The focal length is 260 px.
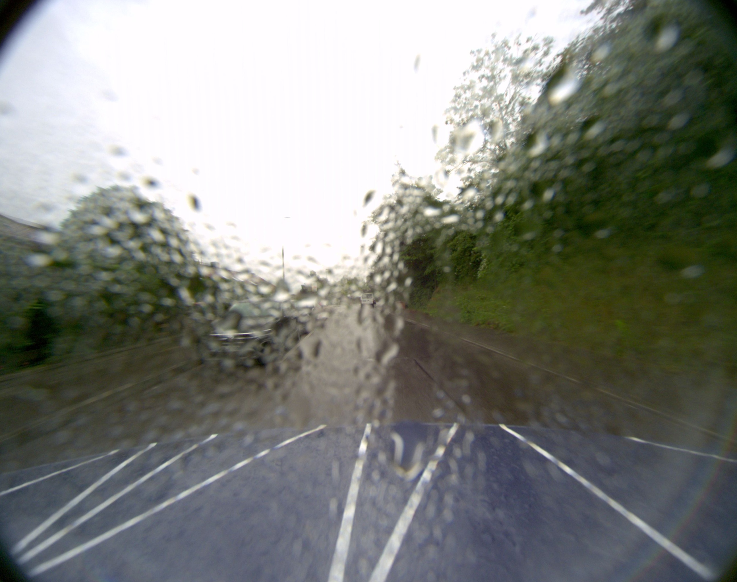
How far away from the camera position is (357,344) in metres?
8.51

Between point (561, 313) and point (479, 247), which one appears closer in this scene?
point (561, 313)

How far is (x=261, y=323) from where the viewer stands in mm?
6409

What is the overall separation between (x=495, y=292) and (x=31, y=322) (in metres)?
12.1

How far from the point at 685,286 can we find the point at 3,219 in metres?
23.4

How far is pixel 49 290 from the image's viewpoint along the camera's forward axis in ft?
14.5

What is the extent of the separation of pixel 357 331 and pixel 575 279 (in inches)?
321

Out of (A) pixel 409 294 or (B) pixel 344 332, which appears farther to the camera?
(A) pixel 409 294

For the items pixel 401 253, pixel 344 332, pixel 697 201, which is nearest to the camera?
pixel 697 201

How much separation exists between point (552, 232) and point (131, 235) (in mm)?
11441

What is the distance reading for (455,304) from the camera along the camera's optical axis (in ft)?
42.0

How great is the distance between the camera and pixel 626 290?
209 inches

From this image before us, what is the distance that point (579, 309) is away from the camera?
614 centimetres

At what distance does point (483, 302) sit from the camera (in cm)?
1088

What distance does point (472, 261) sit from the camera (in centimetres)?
1155

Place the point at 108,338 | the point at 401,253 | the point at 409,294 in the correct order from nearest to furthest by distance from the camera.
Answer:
the point at 108,338 → the point at 401,253 → the point at 409,294

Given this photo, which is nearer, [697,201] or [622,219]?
[697,201]

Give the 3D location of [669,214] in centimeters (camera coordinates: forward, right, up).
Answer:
(487, 565, 149)

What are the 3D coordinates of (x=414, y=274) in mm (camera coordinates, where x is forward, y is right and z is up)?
(23023, 3926, 1695)

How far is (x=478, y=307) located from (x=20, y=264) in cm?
1206

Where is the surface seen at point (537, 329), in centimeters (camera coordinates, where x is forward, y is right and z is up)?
(715, 463, -98)

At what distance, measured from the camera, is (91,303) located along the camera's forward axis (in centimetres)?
505

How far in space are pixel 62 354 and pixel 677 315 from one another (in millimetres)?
10739
